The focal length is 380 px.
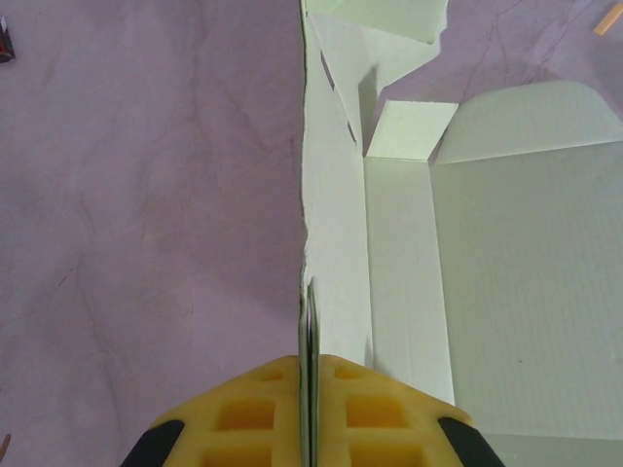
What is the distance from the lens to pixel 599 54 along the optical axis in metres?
0.204

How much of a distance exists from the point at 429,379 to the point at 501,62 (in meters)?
0.181

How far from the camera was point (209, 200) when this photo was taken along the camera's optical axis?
25.9cm

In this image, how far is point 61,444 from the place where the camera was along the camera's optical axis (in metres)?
0.256

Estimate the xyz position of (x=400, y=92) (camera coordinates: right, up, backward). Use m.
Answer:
(0.058, 0.087, -0.233)

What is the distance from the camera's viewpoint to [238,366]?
0.230 m

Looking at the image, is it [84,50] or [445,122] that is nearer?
[445,122]

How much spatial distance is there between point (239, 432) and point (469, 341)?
0.157 m

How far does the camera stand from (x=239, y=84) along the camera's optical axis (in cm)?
27.1

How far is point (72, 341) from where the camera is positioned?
0.886 ft

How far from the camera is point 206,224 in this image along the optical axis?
0.839 ft

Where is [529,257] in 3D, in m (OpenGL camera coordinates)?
(0.111, -0.011, -0.189)

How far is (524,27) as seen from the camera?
21.9cm

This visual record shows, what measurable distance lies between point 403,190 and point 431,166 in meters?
0.021

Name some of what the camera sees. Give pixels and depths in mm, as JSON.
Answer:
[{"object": "paper box", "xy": [506, 273], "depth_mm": 189}]

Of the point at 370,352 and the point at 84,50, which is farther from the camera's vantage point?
the point at 84,50

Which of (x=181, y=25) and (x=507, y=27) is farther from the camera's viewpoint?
(x=181, y=25)

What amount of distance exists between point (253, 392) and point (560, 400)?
0.547 feet
